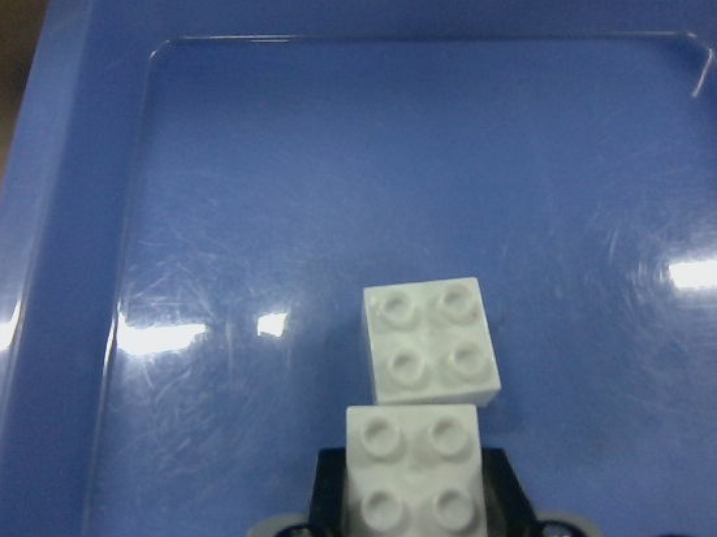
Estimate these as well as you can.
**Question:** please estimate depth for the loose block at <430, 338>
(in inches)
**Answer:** About 6 inches.

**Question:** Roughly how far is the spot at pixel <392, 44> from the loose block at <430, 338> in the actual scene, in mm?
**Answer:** It comes to 128 millimeters.

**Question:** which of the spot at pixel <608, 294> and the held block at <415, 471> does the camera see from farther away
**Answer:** The spot at pixel <608, 294> is deeper.

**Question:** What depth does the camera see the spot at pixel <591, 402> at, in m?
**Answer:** Somewhere near 0.17 meters.

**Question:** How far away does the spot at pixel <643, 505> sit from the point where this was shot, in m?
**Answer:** Maybe 0.16 meters.

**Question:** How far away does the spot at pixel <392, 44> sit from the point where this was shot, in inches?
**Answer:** Maybe 9 inches.

